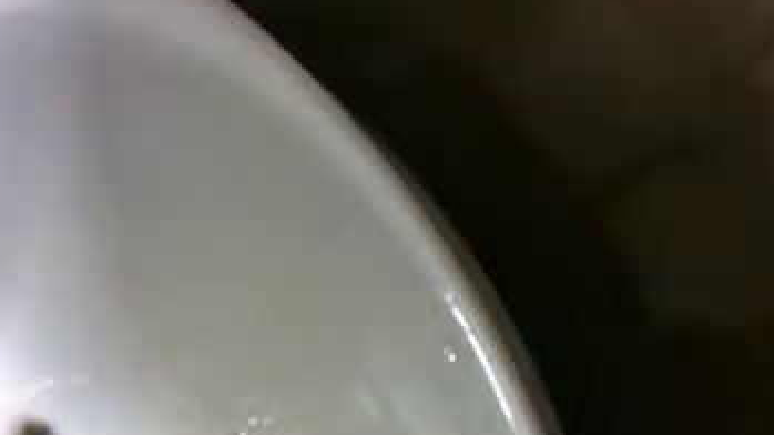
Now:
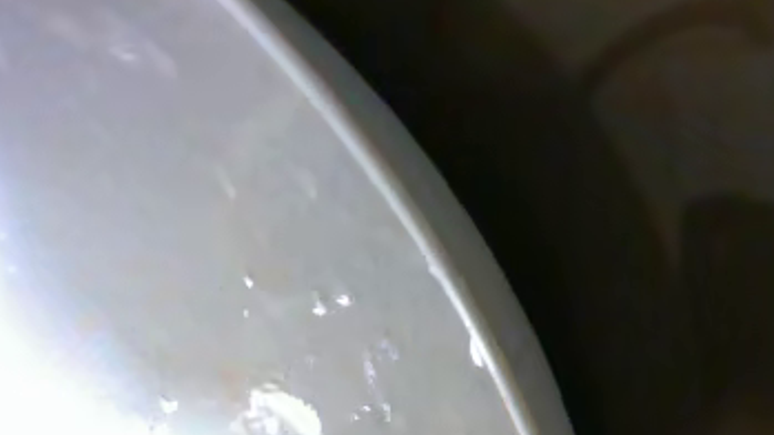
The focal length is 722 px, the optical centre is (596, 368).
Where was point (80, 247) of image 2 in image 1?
[137, 379]
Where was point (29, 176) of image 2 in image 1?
[102, 312]
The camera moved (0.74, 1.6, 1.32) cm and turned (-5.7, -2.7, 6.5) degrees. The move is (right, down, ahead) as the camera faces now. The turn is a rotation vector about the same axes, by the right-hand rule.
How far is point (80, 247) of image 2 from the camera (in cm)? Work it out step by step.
Match in image 1: (137, 379)
Lens distortion: small
Without the rotation = (137, 379) rotated by (5.7, 2.7, -6.5) degrees = (183, 357)
Parallax in y = 357 - 247 = 110 px
Pixels from centre = 357 - 368 = -11 px
Depth = (focal length * move down - pixels from centre * move ahead) / parallax = (722 * 1.6 - (-11) * 1.32) / 110 = (1155.2 - (-14.52)) / 110 = 1169.72 / 110 = 10.6 cm
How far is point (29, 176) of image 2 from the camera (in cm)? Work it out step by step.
Match in image 1: (102, 312)
Lens distortion: too large to triangulate
Depth: about 10.2 cm
